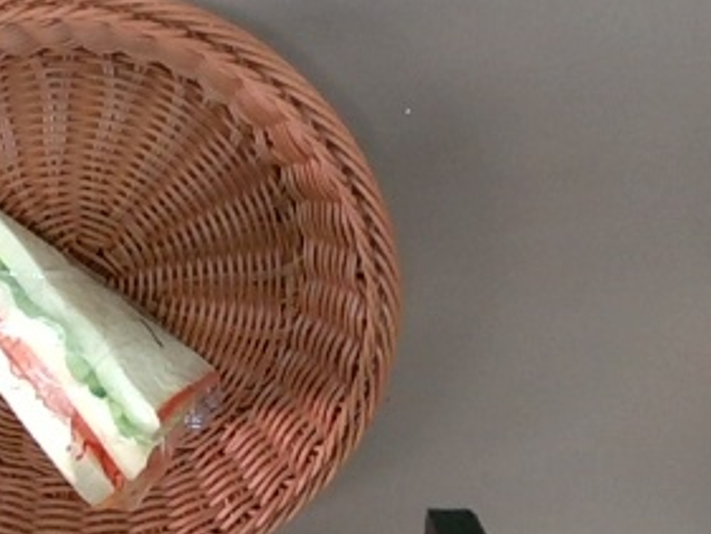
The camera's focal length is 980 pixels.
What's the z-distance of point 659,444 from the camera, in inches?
22.4
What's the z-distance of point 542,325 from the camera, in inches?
20.9
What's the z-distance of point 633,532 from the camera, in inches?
23.2
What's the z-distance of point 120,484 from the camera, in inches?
15.0
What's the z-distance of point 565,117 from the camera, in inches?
19.3
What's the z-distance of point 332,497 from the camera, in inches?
21.7
